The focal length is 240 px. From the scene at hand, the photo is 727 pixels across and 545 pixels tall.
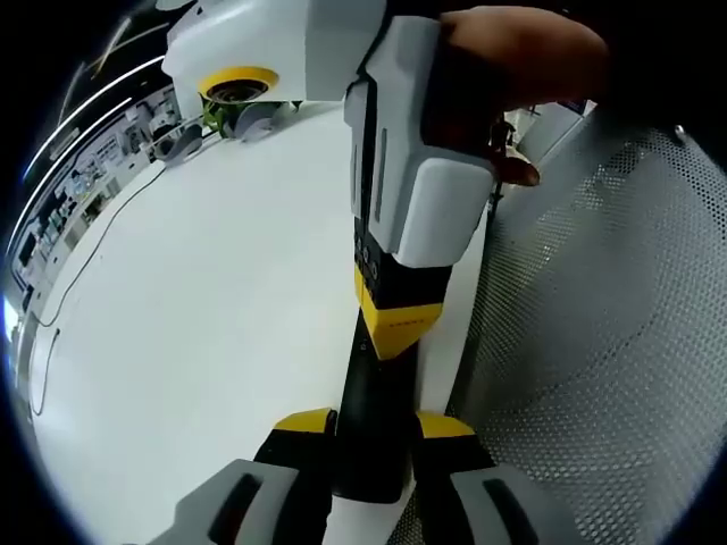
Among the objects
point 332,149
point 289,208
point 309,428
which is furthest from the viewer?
point 332,149

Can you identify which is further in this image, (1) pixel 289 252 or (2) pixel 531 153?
(2) pixel 531 153

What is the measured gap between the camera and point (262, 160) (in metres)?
0.315

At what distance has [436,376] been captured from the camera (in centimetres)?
13.3

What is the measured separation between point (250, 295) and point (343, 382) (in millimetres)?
99

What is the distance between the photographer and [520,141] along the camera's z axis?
2.704ft

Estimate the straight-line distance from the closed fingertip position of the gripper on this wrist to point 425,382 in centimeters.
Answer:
3.3

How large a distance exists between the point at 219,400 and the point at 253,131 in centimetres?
52.4

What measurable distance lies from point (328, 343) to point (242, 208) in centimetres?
20.2

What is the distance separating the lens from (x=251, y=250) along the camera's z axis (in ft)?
0.640

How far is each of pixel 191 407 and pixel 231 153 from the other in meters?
0.470

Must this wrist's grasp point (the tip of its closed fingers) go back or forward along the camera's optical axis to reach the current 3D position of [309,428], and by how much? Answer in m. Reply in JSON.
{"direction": "back", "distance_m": 0.041}

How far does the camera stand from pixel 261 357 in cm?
14.0

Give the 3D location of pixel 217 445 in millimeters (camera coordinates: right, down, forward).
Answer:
(-100, 96, 103)

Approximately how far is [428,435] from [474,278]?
127 millimetres

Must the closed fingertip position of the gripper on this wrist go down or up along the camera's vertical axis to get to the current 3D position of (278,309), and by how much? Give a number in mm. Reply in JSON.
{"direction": "up", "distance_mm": 38}

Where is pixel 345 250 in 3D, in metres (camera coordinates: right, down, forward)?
(-0.024, -0.034, 0.190)

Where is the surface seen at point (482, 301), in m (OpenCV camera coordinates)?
(0.081, 0.007, 0.171)

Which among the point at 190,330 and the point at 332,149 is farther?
the point at 332,149

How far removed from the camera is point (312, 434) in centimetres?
7.9

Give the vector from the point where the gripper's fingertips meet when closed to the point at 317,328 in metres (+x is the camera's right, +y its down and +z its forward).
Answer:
(-0.036, -0.027, 0.028)

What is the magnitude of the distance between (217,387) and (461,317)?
17.3 cm

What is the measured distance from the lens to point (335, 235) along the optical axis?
202 mm

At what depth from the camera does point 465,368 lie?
0.470 feet

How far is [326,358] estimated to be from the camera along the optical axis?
14.0cm

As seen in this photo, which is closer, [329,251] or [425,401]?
[425,401]

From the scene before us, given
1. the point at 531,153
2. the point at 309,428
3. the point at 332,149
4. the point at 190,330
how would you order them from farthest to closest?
1. the point at 531,153
2. the point at 332,149
3. the point at 190,330
4. the point at 309,428
